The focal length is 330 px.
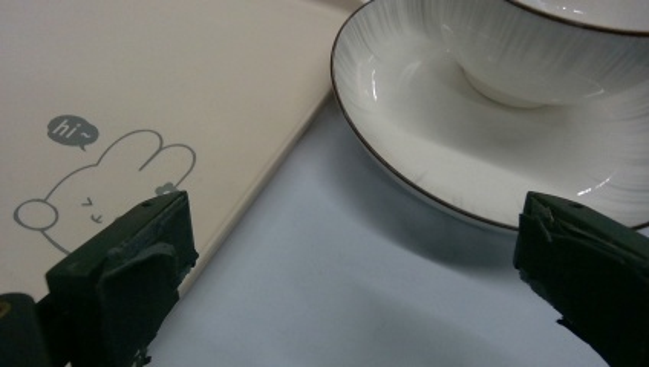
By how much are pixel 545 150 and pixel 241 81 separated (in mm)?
178

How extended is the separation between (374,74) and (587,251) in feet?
0.51

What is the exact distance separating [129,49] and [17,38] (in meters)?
0.08

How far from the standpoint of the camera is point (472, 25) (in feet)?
0.48

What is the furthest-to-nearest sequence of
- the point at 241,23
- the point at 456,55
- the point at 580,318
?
the point at 241,23, the point at 456,55, the point at 580,318

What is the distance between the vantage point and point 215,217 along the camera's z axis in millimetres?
157

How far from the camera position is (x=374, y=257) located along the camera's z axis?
0.493ft

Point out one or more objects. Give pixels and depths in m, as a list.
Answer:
- plate (461,153): 0.175 m

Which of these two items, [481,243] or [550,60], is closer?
[550,60]

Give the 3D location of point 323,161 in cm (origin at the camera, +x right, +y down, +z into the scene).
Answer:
(0.0, -1.2, 17.7)

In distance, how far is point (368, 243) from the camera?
0.504 feet

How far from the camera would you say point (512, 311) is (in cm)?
14.0

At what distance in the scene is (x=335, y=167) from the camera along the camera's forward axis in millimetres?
176

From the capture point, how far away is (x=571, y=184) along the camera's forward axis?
16.6cm

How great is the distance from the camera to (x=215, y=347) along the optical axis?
0.424 ft

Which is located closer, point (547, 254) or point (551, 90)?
point (547, 254)

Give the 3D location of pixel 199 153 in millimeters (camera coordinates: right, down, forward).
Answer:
(-66, -16, 176)

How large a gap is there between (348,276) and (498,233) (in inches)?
2.97
